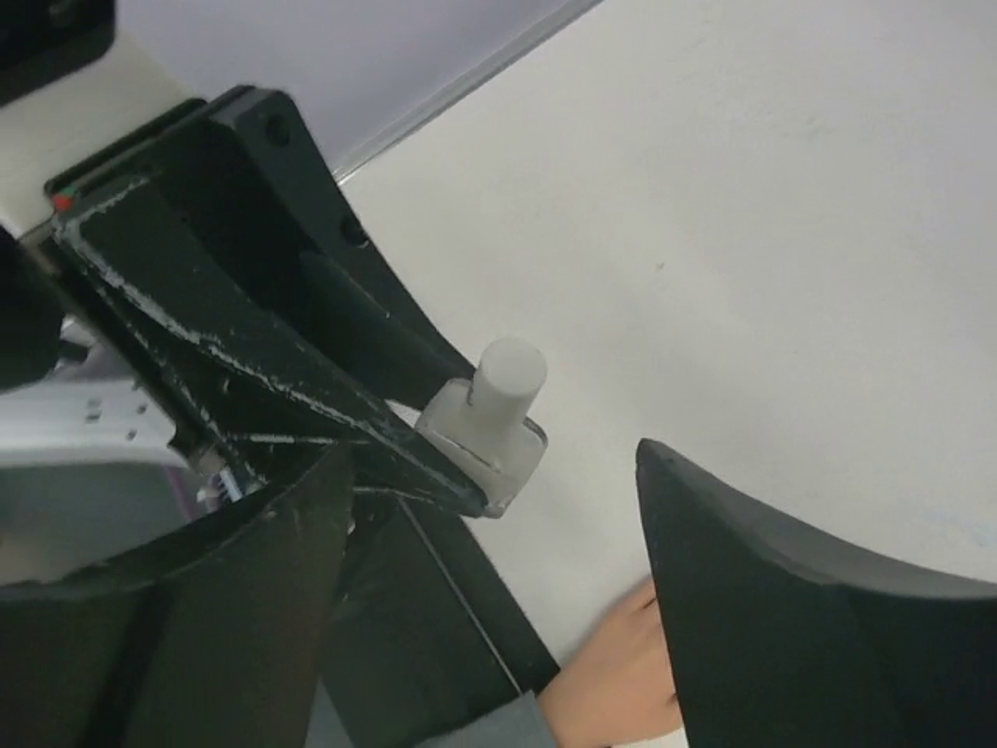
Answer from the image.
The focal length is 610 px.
Please estimate how far the small bottle lies ahead of the gripper tips along its pointing axis.
-> 0.012 m
Sideways, where's the small bottle compared to the fingertips?
-> left: 0.005 m
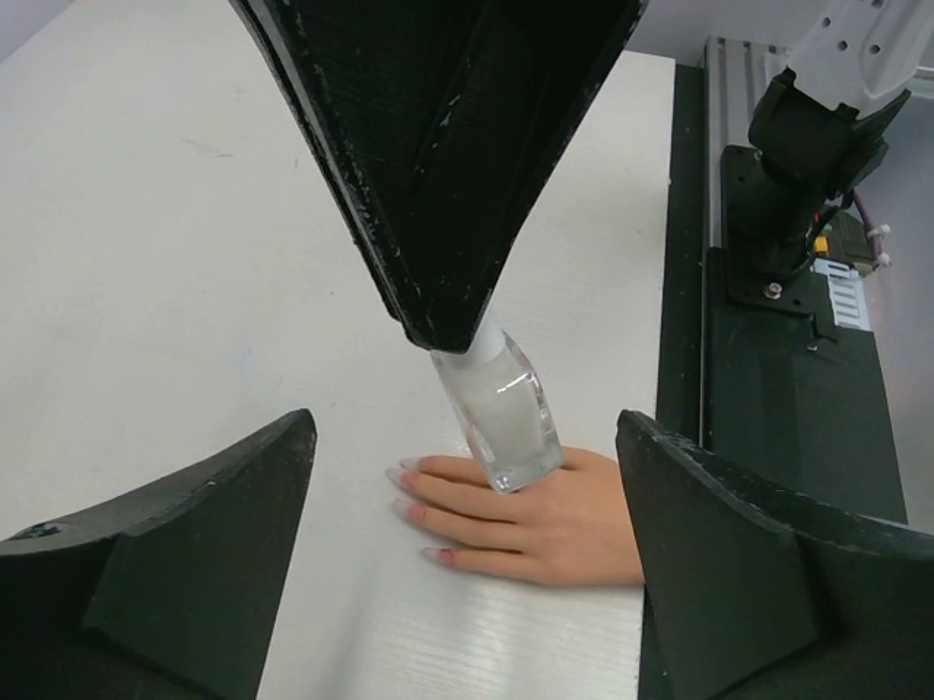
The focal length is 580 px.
Sideways, where's the small bottle compared to the fingertips?
-> right: 0.006 m
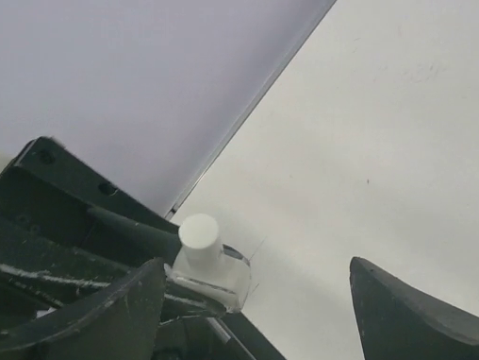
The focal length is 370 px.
Sideways, where's the bottle at (216, 271) compared to the fingertips?
-> left: 0.019 m
